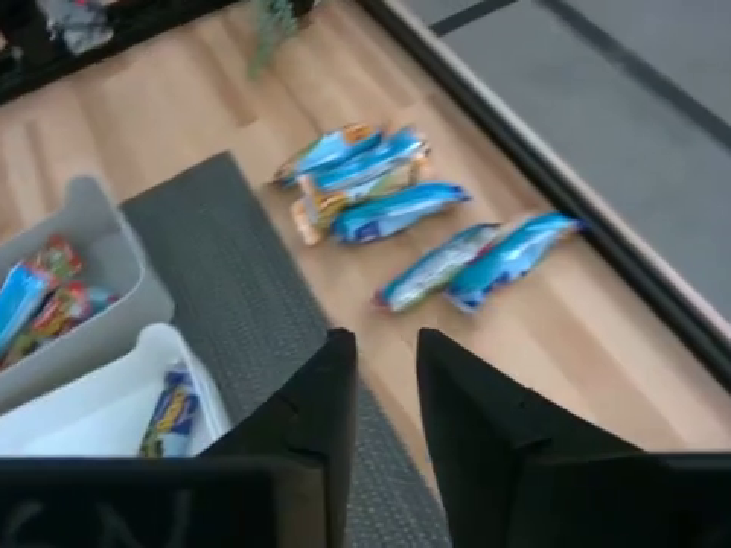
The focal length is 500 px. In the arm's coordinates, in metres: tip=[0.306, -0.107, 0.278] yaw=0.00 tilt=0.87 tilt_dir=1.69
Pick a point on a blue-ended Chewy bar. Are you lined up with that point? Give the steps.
Blue-ended Chewy bar: at (376, 219)
Going straight down, the gripper lands at: (417, 484)
Gap right in the image ≈ -0.023 m
Gap up in the image ≈ 0.215 m
Image right, in the arm's axes = (cos(yaw), sin(yaw)) = (cos(0.00), sin(0.00)) = (1.000, 0.000)
Image up, in the arm's axes = (-sin(yaw), cos(yaw)) = (0.000, 1.000)
Move = gap right × image right + gap up × image up = -0.023 × (1.000, 0.000) + 0.215 × (0.000, 1.000) = (-0.023, 0.215) m
New position = tip + move = (0.306, -0.107) + (-0.023, 0.215) = (0.283, 0.108) m
Length of the move = √((-0.023)² + 0.215²) = 0.216 m
Lined up (within 0.02 m)? 0.216 ≥ 0.02, so no
